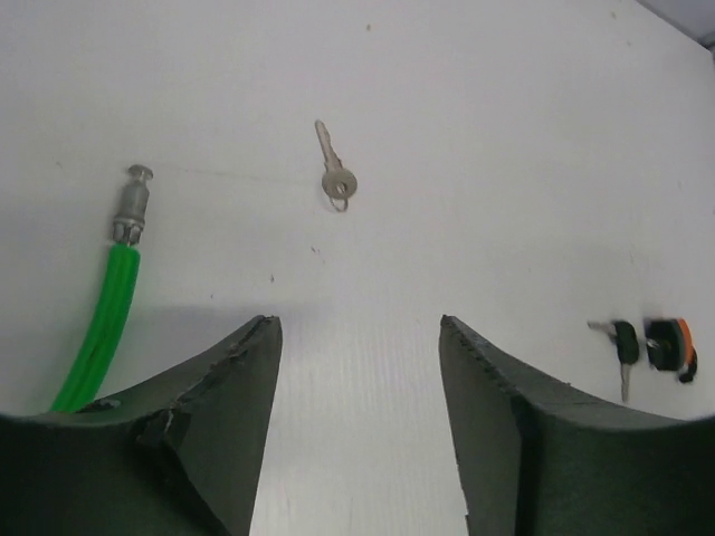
The camera's distance to pixel column 693, row 392 comes out to 42.7 cm.
The camera's distance to pixel column 83, row 221 comes out to 17.0 cm.
The camera's distance to pixel column 66, row 145 comes out to 17.0 cm.
The camera's distance to pixel column 307, row 160 comes out to 22.8 cm.
The camera's distance to pixel column 11, row 256 comes out to 15.7 cm.
